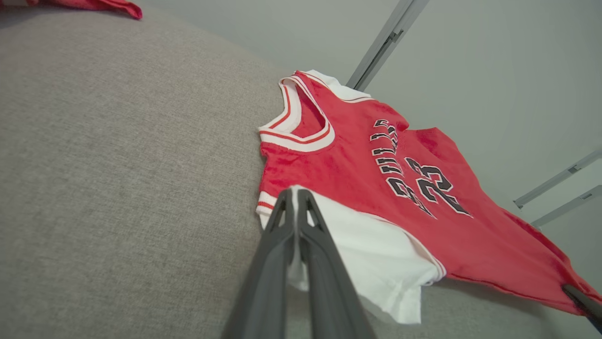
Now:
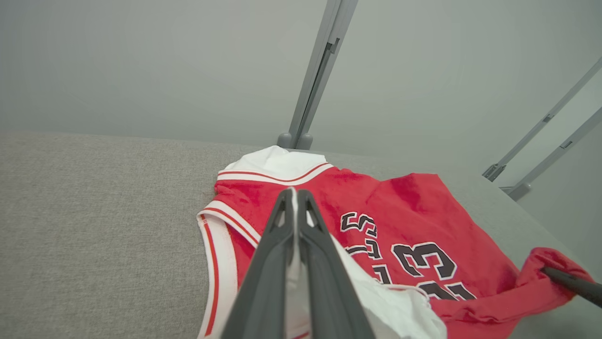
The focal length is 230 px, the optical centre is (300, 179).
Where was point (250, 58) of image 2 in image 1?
[326, 24]
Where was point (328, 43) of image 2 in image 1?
[392, 31]
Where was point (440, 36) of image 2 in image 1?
[490, 54]
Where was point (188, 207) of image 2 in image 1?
[273, 78]
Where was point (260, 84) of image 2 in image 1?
[326, 50]
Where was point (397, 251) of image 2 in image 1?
[408, 161]
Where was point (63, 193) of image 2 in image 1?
[197, 39]
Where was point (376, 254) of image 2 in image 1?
[394, 151]
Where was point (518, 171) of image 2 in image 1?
[534, 213]
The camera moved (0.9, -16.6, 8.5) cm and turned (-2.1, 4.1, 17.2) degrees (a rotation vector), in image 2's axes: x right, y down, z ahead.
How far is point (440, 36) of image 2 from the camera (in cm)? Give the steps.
Same point in image 1: (490, 54)
Lens distortion: too large to triangulate
Depth by eye ≈ 59.5 cm
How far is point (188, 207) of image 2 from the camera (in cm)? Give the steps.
Same point in image 1: (273, 78)
Lens distortion: small
With the camera's turn undone = (273, 78) rotated by (2.1, -4.1, -17.2) degrees = (225, 82)
Shift in y = 82 − 207 = -125 px
Pixels from centre = 82 − 179 = -97 px
Depth = (focal length × move down − pixels from centre × move ahead) / shift = (230 × (-16.6) − (-97) × 8.5) / (-125) = (-3818 − (-824.5)) / (-125) = -2993.5 / (-125) = 23.9 cm
